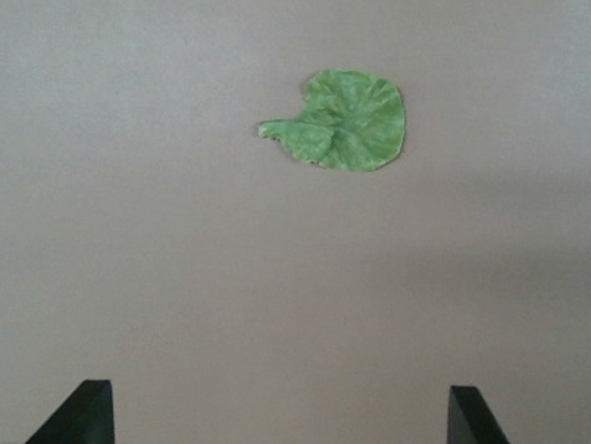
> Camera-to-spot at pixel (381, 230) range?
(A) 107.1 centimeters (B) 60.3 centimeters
B
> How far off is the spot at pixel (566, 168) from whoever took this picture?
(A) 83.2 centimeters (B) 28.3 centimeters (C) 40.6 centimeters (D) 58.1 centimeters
D
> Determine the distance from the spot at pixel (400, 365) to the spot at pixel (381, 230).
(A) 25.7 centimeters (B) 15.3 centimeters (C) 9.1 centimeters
B
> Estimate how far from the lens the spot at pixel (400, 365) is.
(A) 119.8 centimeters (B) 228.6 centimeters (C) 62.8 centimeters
C
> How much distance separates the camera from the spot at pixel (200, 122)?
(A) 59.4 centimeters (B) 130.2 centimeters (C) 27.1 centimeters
A
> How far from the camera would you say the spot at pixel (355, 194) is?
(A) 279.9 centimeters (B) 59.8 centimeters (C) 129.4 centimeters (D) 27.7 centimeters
B
